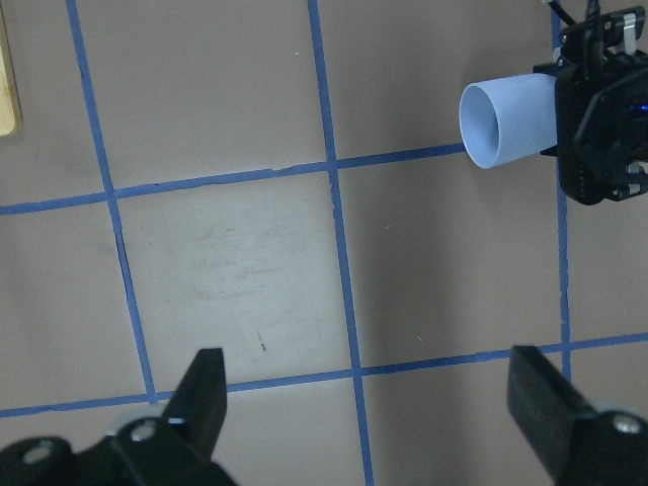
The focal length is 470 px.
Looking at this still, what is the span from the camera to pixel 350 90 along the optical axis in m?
0.482

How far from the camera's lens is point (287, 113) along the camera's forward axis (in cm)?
48.6

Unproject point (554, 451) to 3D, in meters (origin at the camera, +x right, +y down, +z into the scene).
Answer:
(0.053, 0.050, 0.113)

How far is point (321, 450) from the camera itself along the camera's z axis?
1.840 feet

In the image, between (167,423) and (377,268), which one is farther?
(377,268)

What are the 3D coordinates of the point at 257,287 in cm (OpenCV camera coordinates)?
(-8.2, 5.1, 52.2)

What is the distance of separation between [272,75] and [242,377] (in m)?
0.333

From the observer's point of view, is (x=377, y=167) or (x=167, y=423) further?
(x=377, y=167)

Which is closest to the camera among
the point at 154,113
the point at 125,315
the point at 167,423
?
the point at 167,423

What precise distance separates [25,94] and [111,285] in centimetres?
21.4

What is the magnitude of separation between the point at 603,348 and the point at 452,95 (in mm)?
334

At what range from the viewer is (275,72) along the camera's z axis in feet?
1.569

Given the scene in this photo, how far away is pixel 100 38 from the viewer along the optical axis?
1.545ft

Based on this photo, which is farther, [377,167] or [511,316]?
[511,316]

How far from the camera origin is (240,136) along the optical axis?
49.0 centimetres

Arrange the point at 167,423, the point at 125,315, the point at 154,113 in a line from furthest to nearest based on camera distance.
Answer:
the point at 125,315 → the point at 154,113 → the point at 167,423

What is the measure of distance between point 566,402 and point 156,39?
0.491m

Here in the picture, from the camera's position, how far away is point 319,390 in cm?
54.6

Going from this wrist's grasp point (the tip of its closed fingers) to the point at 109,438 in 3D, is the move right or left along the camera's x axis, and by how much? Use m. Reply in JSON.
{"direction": "left", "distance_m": 0.058}

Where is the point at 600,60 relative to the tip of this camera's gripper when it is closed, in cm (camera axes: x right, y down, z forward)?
(18.5, -17.1, 18.5)

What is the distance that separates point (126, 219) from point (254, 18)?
0.247 metres

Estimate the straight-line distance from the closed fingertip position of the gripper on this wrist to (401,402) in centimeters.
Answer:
42.3

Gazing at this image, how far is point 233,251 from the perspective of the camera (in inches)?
20.23

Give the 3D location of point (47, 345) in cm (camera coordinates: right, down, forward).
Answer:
(-32.3, 11.9, 53.4)

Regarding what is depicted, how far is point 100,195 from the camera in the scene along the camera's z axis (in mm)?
501

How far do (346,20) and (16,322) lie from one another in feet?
1.590

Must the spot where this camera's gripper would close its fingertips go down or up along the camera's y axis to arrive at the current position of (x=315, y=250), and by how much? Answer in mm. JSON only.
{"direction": "up", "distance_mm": 28}
